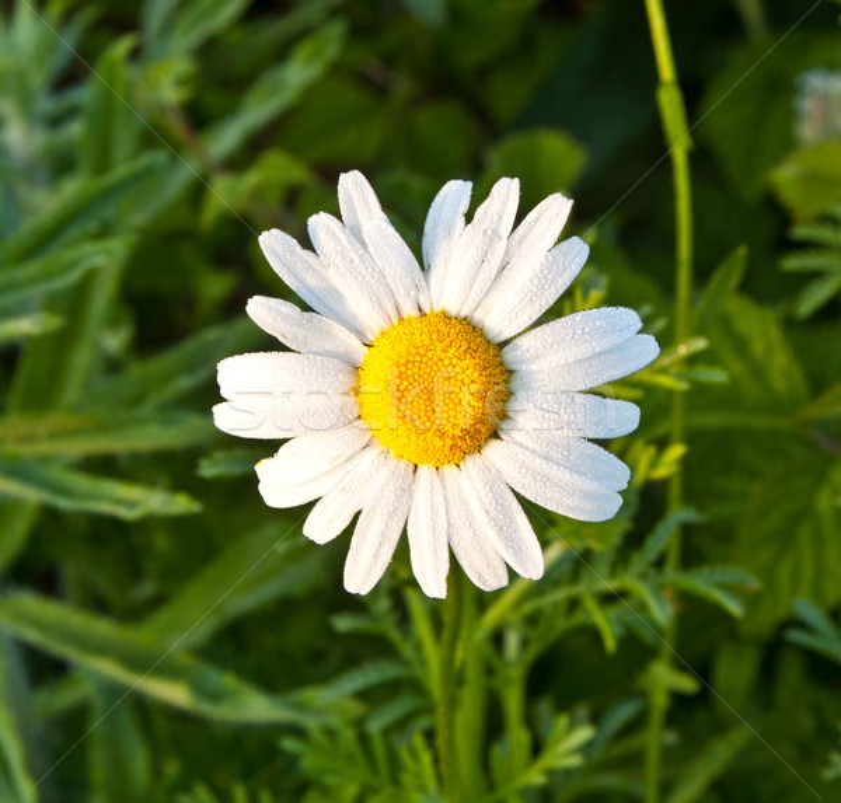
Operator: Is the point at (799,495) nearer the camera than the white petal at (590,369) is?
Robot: no
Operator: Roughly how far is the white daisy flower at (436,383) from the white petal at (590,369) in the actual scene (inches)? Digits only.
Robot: 0.6
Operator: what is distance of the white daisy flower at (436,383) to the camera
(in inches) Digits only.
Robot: 6.6
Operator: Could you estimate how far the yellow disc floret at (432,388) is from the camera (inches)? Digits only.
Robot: 6.5
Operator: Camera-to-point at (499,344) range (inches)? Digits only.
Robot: 6.8
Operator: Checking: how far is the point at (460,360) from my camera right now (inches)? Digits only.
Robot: 6.6
